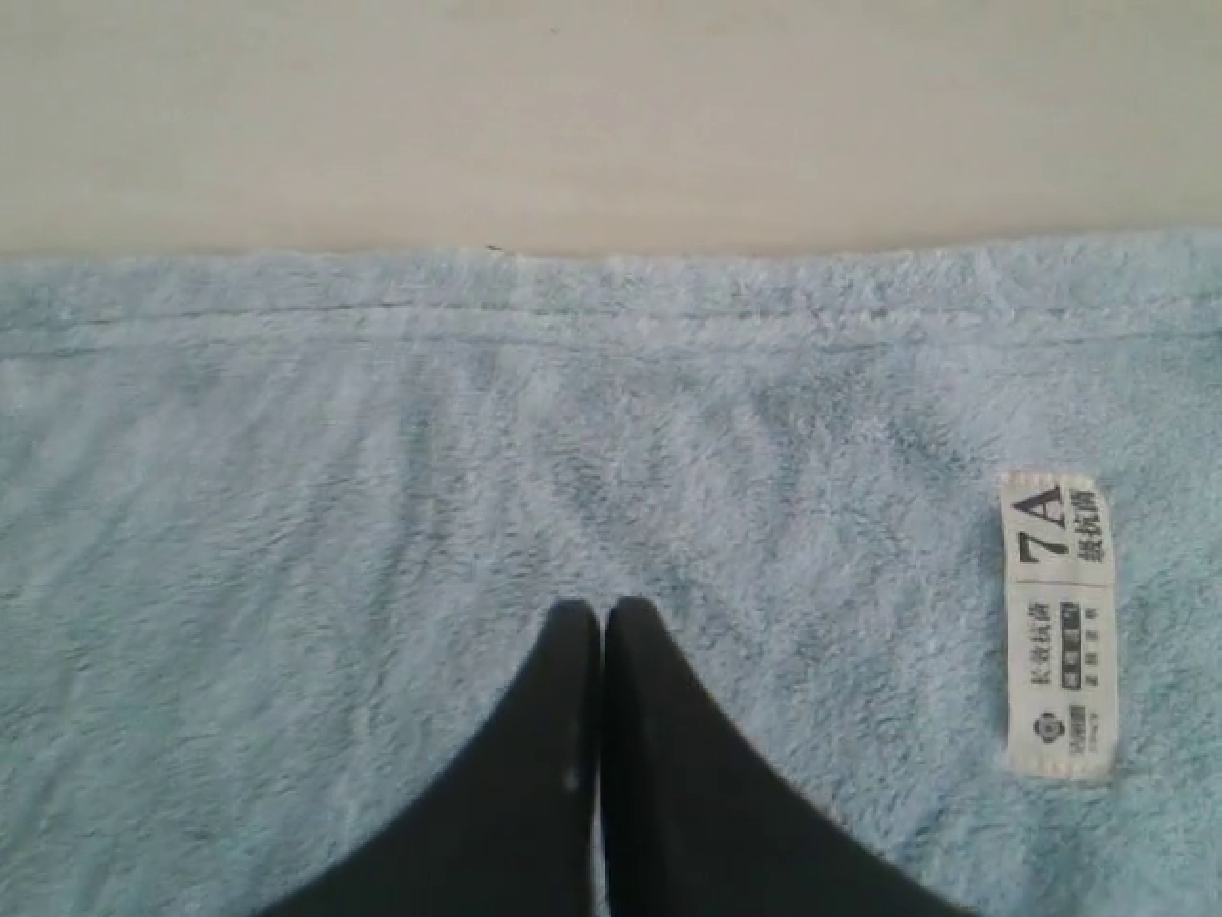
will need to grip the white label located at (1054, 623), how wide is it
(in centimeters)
2.1 centimeters or so.
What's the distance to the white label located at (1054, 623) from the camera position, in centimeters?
Roughly 18.7 centimeters.
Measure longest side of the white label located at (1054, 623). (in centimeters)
About 5.9 centimeters.
